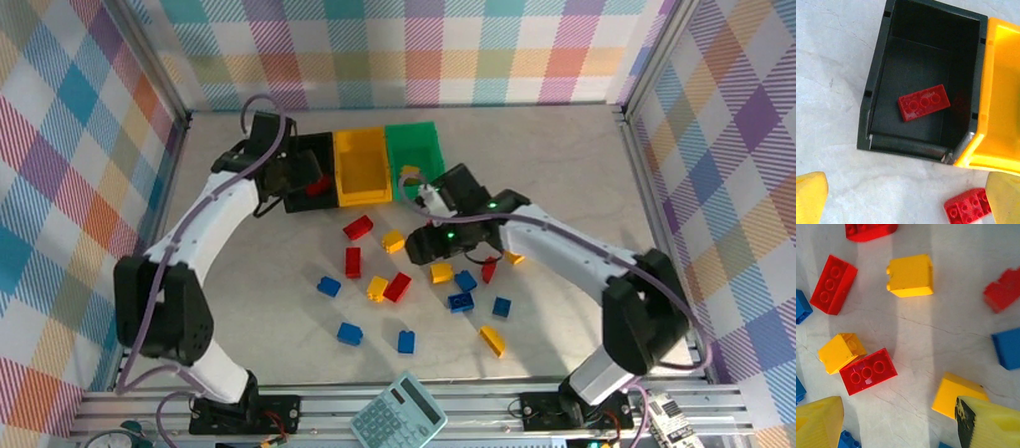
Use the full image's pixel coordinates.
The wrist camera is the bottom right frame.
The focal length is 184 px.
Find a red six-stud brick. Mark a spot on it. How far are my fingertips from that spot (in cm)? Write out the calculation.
Where the fingertips would meet: pixel (899, 405), depth ≈ 9.3 cm
Red six-stud brick: pixel (868, 371), depth ≈ 20.3 cm
Ahead = object depth − fingertip depth = 20.3 − 9.3 = 11.0 cm
Right of the fingertips ≈ -3.2 cm
Down from the fingertips ≈ 0.3 cm
Total distance = √(ahead² + right² + down²) = √(11.0² + (-3.2)² + 0.3²) = 11.5 cm
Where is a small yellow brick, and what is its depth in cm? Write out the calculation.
Location: (841, 352)
Opposite edges: (823, 363), (859, 339)
Apparent span = √((859 − 823)² + (363 − 339)²) = 43 px
True span ≈ 5.0 cm
Depth = focal length × true span ÷ apparent span = 184 × 5.0 ÷ 43 = 21.4 cm
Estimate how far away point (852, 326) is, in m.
0.231
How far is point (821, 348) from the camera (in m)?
0.209
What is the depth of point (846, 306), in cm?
23.4
